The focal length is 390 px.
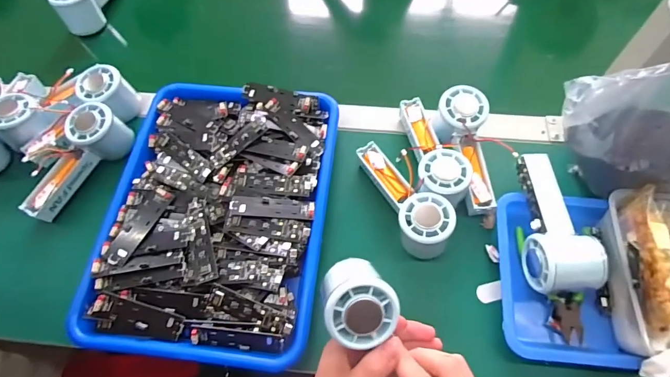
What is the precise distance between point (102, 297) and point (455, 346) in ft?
1.221

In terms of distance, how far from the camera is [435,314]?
17.12 inches

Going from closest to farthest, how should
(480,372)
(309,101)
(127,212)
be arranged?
(480,372), (127,212), (309,101)

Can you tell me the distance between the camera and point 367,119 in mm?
529

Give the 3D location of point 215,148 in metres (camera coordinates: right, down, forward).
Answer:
(-0.147, -0.050, 0.483)

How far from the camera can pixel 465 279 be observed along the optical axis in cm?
43.9

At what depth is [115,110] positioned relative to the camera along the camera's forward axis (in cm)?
52.1

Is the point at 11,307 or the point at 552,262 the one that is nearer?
the point at 552,262

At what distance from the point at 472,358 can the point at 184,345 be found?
0.981ft

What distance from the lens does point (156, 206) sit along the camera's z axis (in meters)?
0.451

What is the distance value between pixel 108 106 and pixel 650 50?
0.611 m

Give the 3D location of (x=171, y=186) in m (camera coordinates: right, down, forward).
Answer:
(-0.194, -0.003, 0.470)

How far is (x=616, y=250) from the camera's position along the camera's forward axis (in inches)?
15.22

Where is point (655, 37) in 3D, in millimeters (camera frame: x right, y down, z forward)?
(301, -142, 362)

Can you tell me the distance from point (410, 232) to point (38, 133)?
49.2 cm

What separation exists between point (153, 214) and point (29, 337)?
0.226 meters

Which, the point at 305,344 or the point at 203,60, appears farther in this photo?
the point at 203,60

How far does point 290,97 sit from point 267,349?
300 mm

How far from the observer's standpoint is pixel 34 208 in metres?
0.466

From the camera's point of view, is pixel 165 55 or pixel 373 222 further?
pixel 165 55

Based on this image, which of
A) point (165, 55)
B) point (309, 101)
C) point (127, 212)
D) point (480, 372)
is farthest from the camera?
point (165, 55)

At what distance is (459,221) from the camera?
0.464m

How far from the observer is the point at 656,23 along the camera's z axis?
1.175ft
